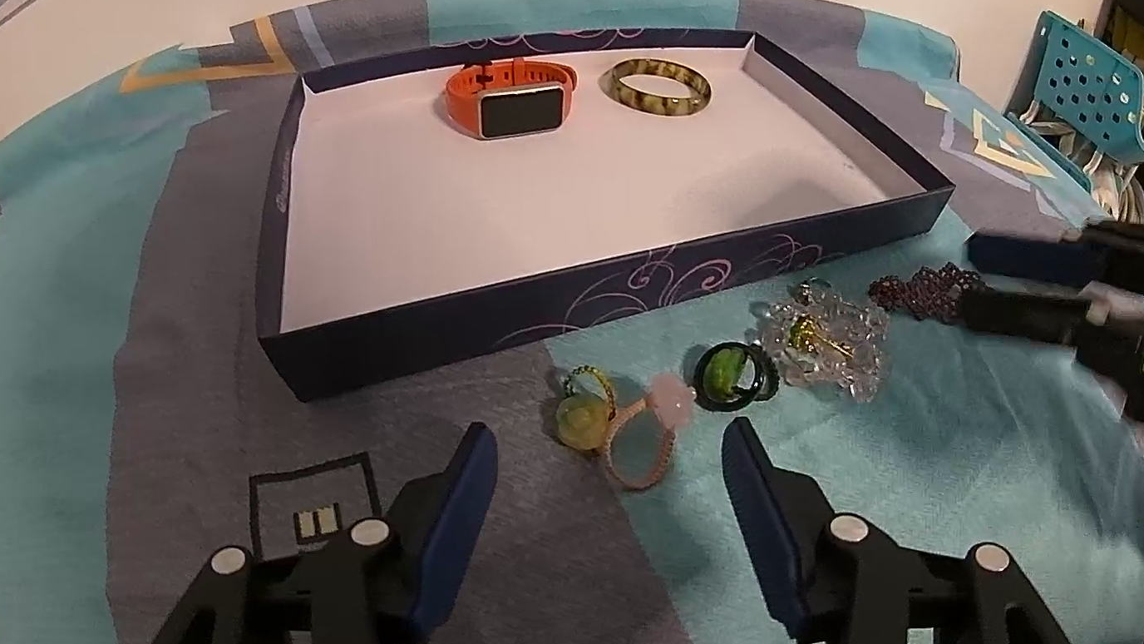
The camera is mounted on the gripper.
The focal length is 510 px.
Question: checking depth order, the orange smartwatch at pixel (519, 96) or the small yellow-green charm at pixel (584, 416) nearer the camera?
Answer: small yellow-green charm

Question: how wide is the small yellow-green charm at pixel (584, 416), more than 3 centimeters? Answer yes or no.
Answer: no

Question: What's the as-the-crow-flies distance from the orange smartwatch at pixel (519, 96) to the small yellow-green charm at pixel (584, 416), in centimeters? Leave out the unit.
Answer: 16

